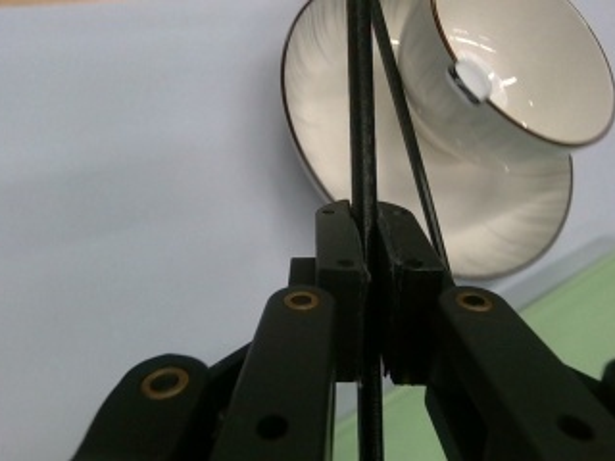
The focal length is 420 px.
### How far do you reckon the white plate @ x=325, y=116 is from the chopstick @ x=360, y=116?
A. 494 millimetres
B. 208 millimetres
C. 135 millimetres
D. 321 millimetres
C

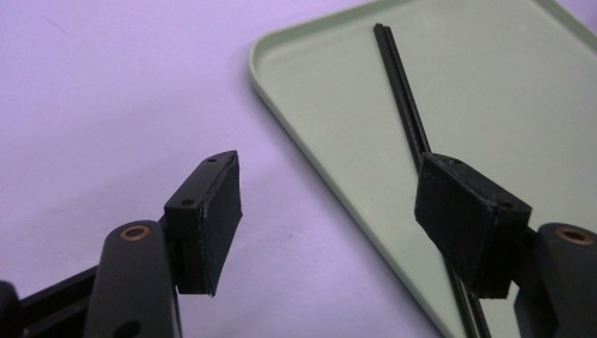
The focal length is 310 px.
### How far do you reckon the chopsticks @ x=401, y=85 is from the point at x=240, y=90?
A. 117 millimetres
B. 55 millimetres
A

